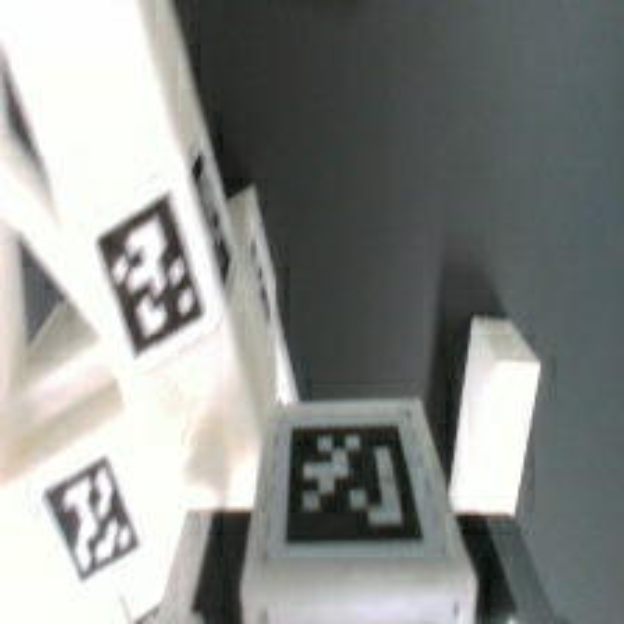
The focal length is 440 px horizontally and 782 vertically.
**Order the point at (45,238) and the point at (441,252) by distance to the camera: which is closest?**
the point at (45,238)

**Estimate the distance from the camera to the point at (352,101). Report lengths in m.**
0.205m

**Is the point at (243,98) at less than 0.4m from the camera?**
yes

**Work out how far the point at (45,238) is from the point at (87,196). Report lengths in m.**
0.018m

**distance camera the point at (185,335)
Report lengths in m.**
0.117m

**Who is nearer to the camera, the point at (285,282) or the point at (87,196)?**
the point at (87,196)

